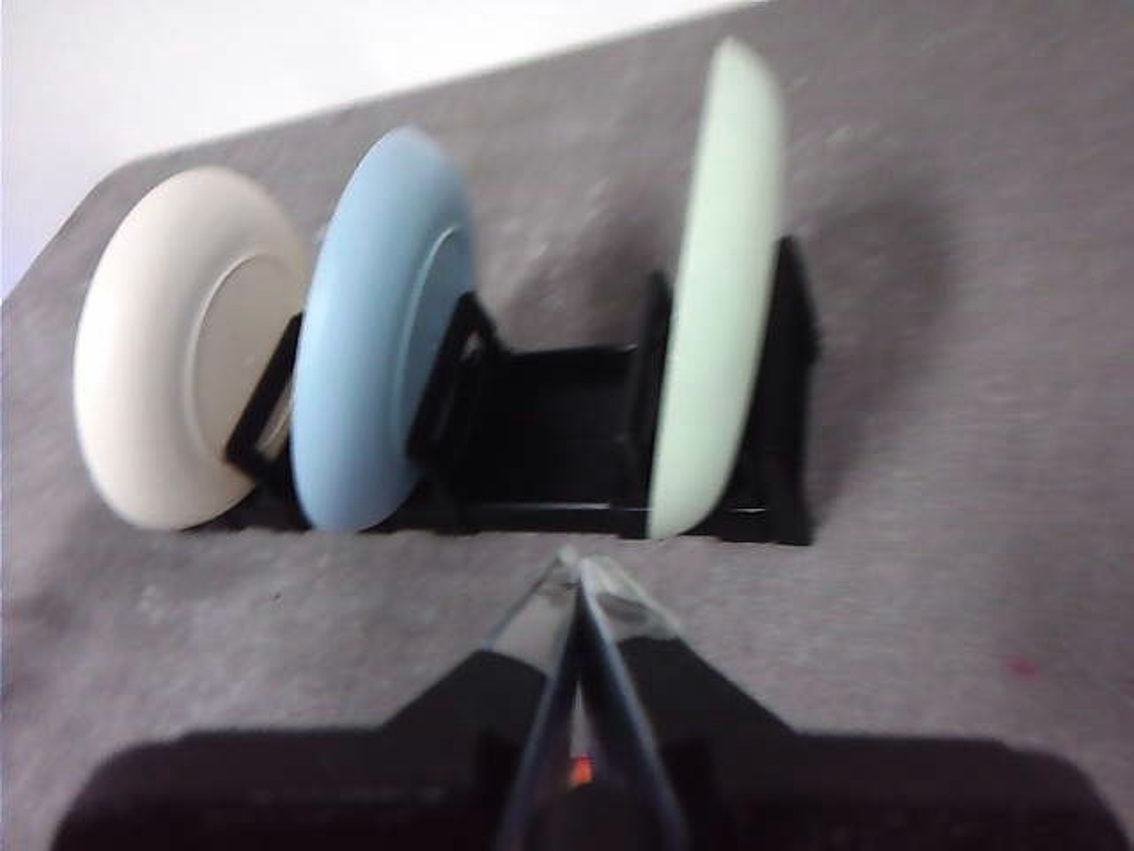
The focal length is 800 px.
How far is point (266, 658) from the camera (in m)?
0.435
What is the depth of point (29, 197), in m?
0.898
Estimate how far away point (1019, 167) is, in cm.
43.5
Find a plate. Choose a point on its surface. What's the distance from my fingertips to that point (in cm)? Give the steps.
Where the fingertips would meet: pixel (580, 577), depth ≈ 13.4 cm
Plate: pixel (199, 284), depth ≈ 41.1 cm
Ahead = object depth - fingertip depth = 41.1 - 13.4 = 27.7 cm
Right of the fingertips ≈ -19.5 cm
Down from the fingertips ≈ -9.7 cm
Distance = √(ahead² + right² + down²) = √(27.7² + (-19.5)² + (-9.7)²) = 35.2 cm
